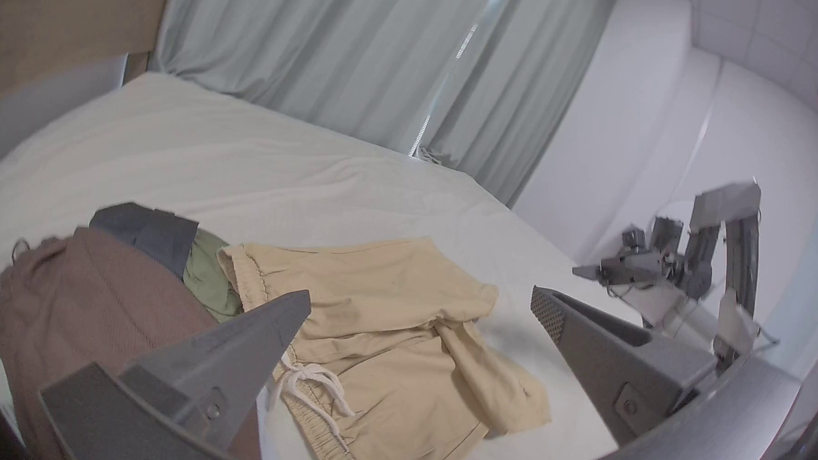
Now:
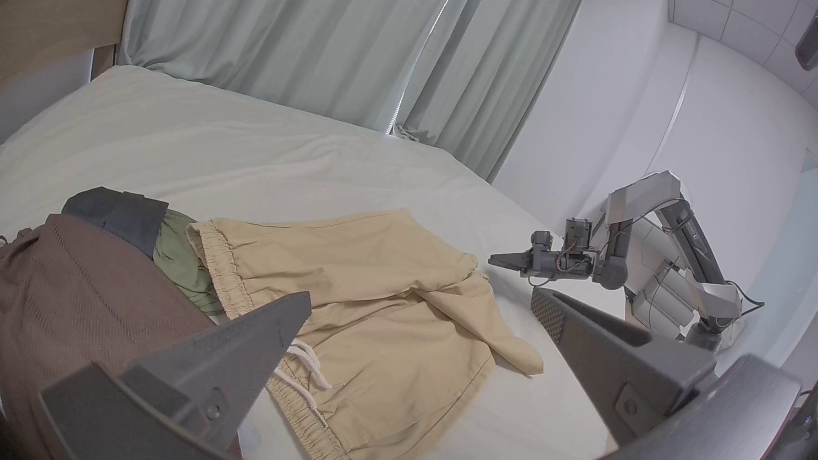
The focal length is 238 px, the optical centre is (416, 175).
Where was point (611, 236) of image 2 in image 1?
moved
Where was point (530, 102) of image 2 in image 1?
[554, 128]
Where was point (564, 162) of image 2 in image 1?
[586, 189]
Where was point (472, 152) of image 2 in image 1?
[493, 176]
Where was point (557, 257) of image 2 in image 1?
moved
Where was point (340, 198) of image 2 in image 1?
[366, 223]
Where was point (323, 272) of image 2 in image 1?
[351, 302]
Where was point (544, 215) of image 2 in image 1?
[564, 244]
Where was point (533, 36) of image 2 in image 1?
[557, 62]
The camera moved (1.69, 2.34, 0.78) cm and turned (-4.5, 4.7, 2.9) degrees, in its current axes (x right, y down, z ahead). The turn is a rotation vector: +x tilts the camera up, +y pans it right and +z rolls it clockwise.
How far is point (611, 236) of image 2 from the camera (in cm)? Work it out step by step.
In image 1: it moved, so can't triangulate
Depth ~ 37.2 cm
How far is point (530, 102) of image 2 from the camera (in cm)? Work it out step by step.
In image 1: (554, 128)
Lens distortion: too large to triangulate
Depth ~ 209.5 cm
